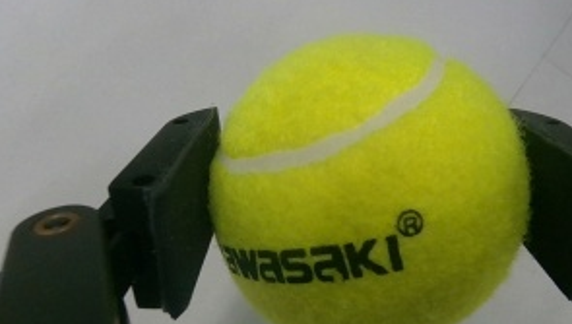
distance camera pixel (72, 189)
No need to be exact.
18 cm.
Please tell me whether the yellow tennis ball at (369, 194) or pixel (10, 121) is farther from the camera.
Pixel (10, 121).
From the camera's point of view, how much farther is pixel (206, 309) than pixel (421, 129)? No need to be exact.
10 cm.
